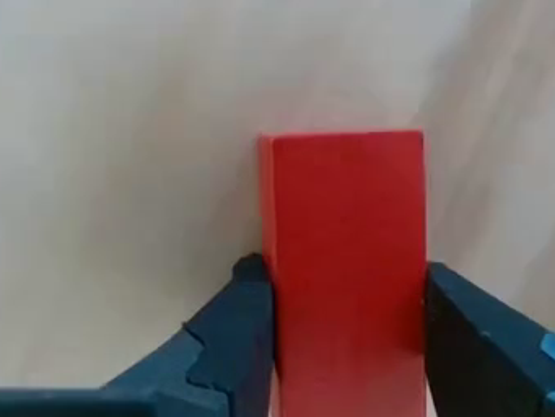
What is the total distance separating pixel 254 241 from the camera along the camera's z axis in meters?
0.095

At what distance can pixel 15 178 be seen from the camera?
8.9cm

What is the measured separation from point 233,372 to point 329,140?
0.042m

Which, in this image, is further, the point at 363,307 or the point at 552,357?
the point at 363,307

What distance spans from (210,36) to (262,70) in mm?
10

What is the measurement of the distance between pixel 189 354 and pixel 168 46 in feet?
0.162

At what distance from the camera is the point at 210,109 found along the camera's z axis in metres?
0.090

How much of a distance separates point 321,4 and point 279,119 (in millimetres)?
21

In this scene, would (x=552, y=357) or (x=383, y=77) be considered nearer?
(x=552, y=357)

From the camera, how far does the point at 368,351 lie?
0.097m

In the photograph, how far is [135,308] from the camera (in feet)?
0.312

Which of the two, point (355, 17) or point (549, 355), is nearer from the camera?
point (549, 355)

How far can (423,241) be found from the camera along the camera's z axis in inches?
3.76

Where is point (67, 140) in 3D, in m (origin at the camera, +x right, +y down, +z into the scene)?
(-0.035, -0.011, 0.088)

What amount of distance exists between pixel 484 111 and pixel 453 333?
0.134 feet

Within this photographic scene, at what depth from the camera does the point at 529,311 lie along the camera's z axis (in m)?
0.104

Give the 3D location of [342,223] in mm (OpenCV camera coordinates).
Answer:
(12, 3, 93)

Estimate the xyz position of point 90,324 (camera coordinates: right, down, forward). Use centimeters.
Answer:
(-3.3, 2.1, 9.5)

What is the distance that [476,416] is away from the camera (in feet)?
0.235

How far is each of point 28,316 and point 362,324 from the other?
59 millimetres

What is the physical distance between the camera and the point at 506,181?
0.098 m
